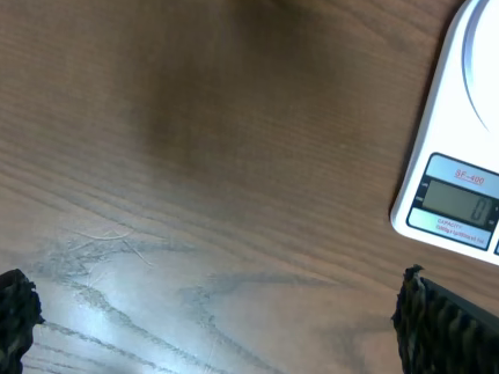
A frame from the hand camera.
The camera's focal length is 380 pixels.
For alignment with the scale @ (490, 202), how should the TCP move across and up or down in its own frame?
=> Right by 193 mm, down by 67 mm
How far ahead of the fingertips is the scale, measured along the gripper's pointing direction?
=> 156 mm
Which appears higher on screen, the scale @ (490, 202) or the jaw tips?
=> The scale @ (490, 202)
